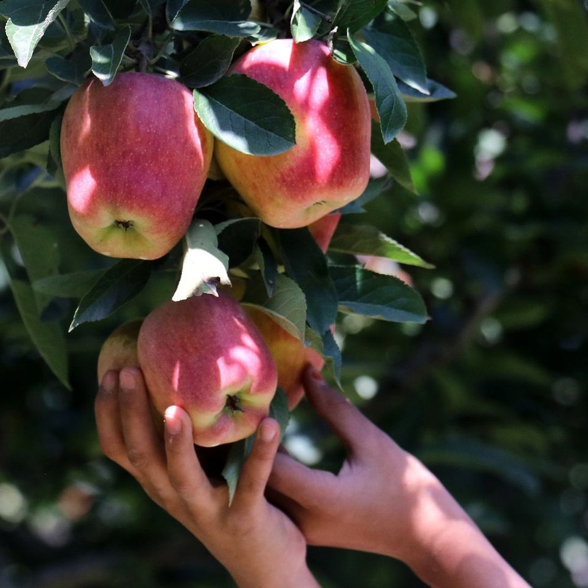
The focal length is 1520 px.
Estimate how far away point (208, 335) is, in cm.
69.0
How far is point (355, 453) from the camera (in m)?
0.830
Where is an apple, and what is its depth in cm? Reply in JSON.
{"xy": [317, 136], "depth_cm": 67.9}
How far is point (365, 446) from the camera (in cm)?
83.0
